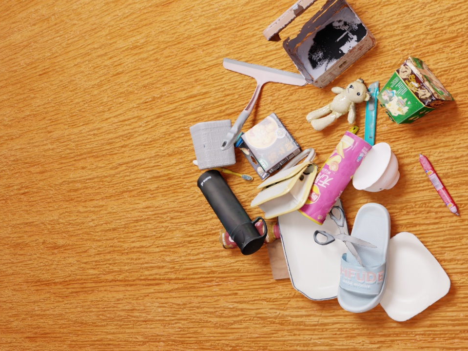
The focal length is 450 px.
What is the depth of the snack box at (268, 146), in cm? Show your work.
Edges: (249, 161), (288, 131)
Actual span parallel to the image plane ≈ 12.2 cm
Span in the image = √((288 − 249)² + (161 − 131)²) = 49 px
Depth = focal length × actual span / span in the image = 450 × 12.2 / 49 = 112.0 cm
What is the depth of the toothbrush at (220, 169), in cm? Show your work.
Edges: (192, 161), (252, 179)
Actual span parallel to the image plane ≈ 16.7 cm
Span in the image = √((252 − 192)² + (179 − 161)²) = 63 px
Depth = focal length × actual span / span in the image = 450 × 16.7 / 63 = 119.3 cm
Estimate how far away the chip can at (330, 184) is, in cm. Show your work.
Edges: (359, 137), (308, 217)
Actual span parallel to the image plane ≈ 21.4 cm
Span in the image = √((359 − 308)² + (217 − 137)²) = 95 px
Depth = focal length × actual span / span in the image = 450 × 21.4 / 95 = 101.4 cm
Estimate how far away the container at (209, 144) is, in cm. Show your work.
Edges: (208, 121), (215, 167)
Actual span parallel to the image plane ≈ 11.9 cm
Span in the image = √((215 − 208)² + (167 − 121)²) = 47 px
Depth = focal length × actual span / span in the image = 450 × 11.9 / 47 = 113.9 cm
